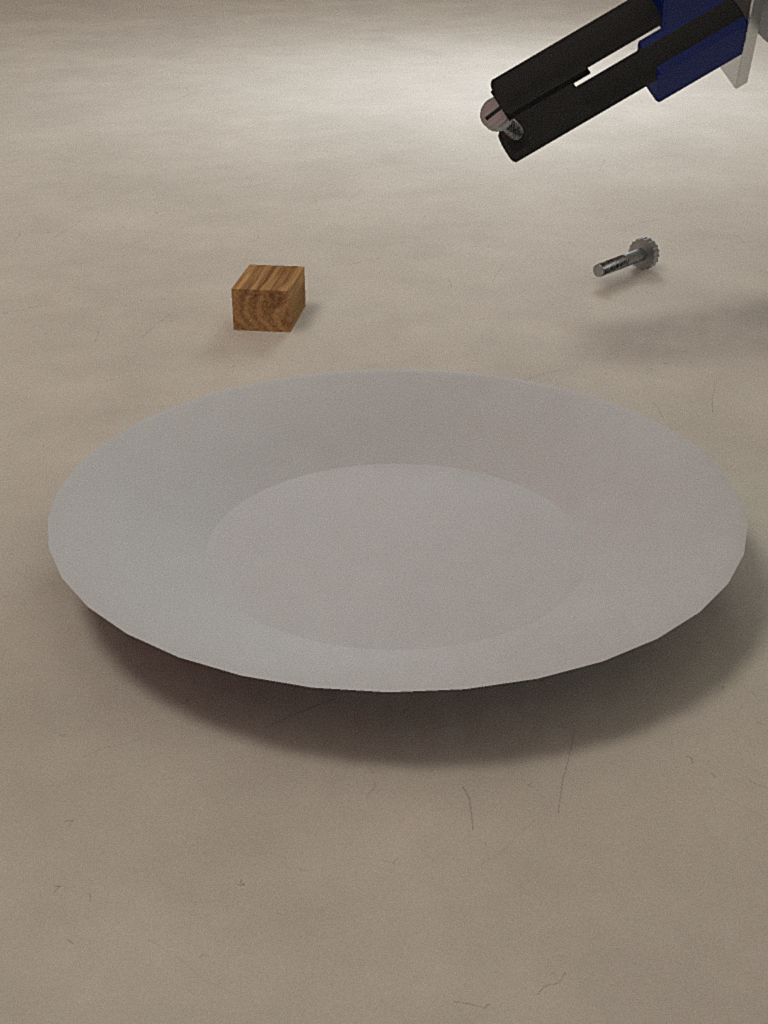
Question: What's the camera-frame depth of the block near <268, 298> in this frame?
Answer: Around 0.543 meters.

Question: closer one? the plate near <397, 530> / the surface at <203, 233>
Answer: The plate near <397, 530>.

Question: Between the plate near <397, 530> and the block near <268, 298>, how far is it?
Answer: Around 0.187 meters.

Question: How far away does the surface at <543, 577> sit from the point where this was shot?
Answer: Around 0.364 meters.

